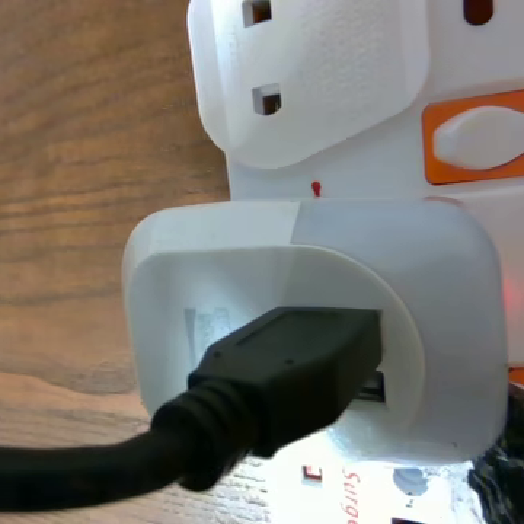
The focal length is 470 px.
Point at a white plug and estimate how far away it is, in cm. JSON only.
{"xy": [312, 66], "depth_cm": 9.3}
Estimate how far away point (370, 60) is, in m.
0.088
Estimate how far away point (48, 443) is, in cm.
20.2
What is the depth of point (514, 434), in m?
0.073
